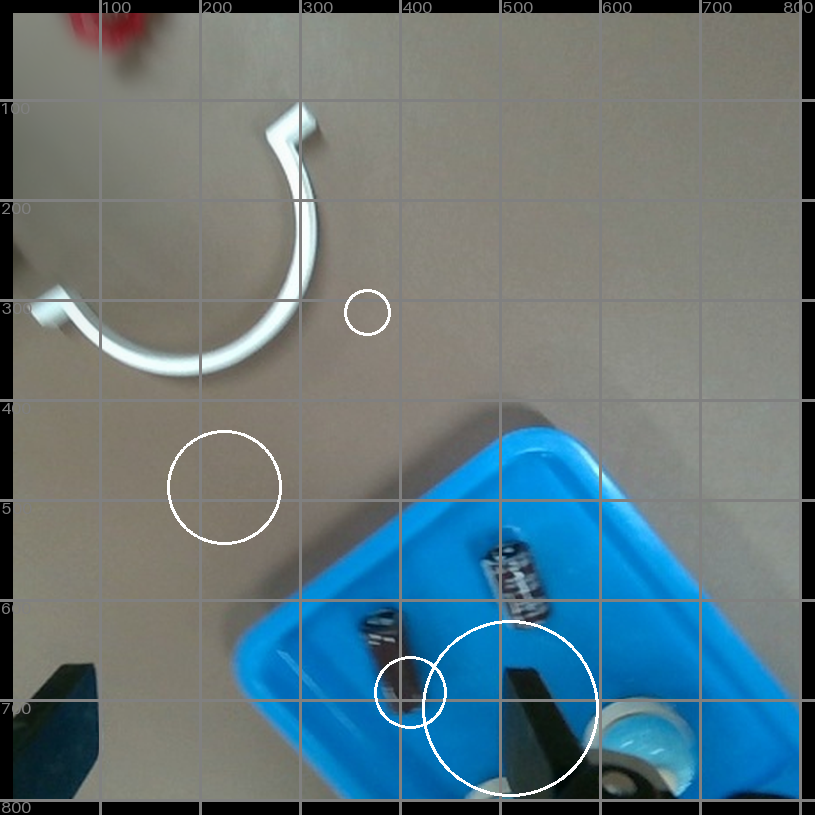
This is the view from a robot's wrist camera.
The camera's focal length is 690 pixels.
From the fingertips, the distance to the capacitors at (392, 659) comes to 277 mm.
